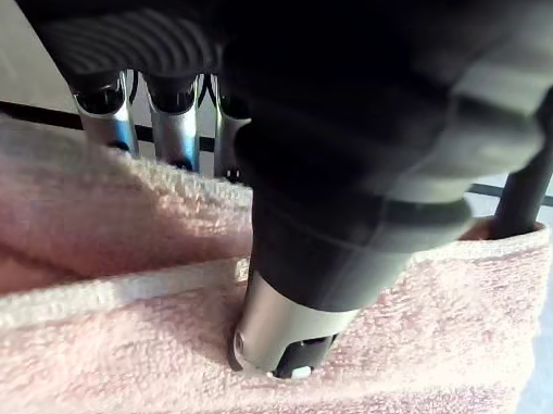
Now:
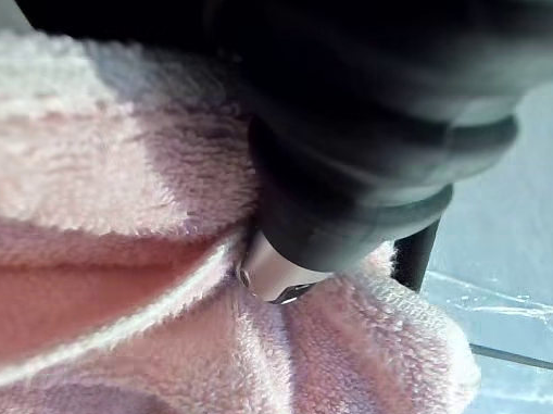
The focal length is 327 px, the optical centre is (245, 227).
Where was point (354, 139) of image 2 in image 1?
on the gripper
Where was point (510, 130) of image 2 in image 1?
on the gripper
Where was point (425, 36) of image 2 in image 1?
on the gripper
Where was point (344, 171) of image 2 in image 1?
on the gripper
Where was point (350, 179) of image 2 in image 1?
on the gripper
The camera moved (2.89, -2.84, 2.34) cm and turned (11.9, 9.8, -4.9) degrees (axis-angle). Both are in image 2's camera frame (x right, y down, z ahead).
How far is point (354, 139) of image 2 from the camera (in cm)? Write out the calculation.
In image 1: it moves with the camera, so can't triangulate
Depth by eye ≈ 5.7 cm
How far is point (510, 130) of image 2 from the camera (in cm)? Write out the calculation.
In image 1: it moves with the camera, so can't triangulate
Depth by eye ≈ 6.0 cm
